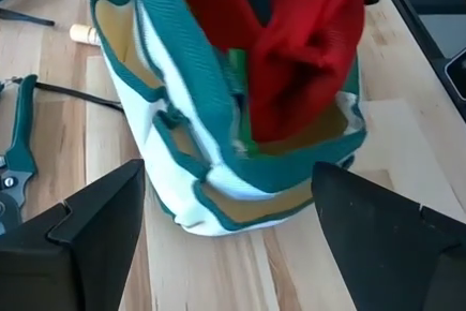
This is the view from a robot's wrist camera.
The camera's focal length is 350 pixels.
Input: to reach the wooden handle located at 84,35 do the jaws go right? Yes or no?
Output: No.
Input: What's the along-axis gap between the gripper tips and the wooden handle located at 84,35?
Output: The approach-axis offset between the TCP and the wooden handle located at 84,35 is 0.254 metres.
